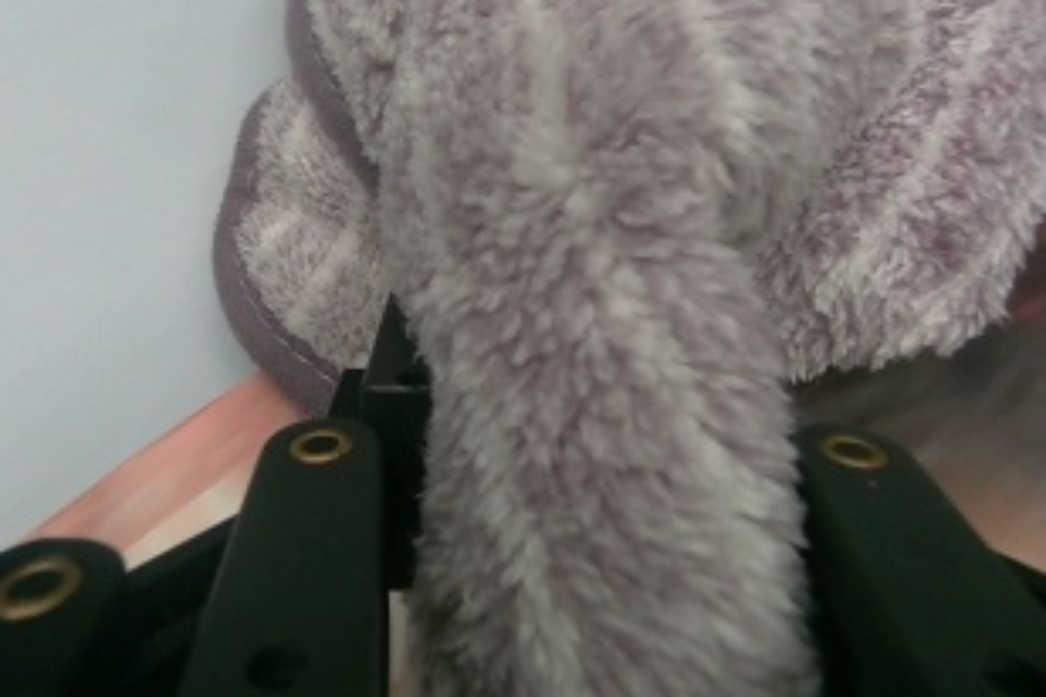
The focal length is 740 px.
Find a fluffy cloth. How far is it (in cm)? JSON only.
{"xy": [658, 130], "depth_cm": 7.5}
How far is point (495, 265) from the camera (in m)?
0.073
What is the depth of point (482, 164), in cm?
7.7
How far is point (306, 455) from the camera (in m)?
0.074
